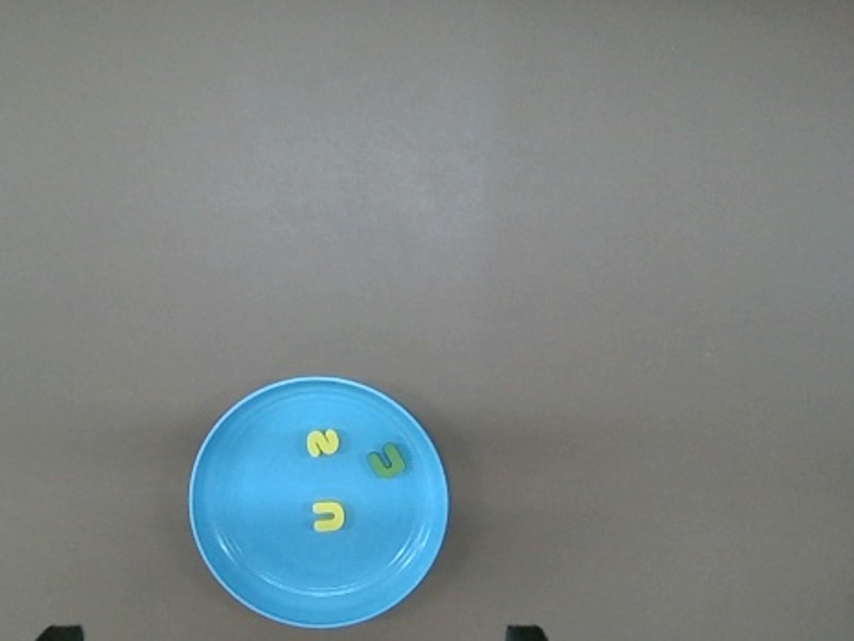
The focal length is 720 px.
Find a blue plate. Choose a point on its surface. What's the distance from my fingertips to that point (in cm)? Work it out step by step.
Where the fingertips would meet: pixel (297, 640), depth: about 16.4 cm
Blue plate: pixel (319, 527), depth: about 56.0 cm
Forward = object depth - fingertip depth = 56.0 - 16.4 = 39.6 cm
Right of the fingertips: about -0.8 cm
Down from the fingertips: about 6.1 cm
Straight-line distance = sqrt(forward^2 + right^2 + down^2) = sqrt(39.6^2 + (-0.8)^2 + 6.1^2) = 40.1 cm
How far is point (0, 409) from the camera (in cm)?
56.6
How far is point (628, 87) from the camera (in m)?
0.52
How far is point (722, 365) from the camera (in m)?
0.55
